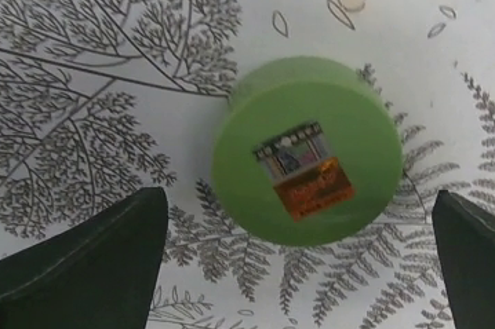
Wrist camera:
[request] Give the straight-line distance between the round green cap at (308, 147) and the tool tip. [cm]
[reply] 2.2 centimeters
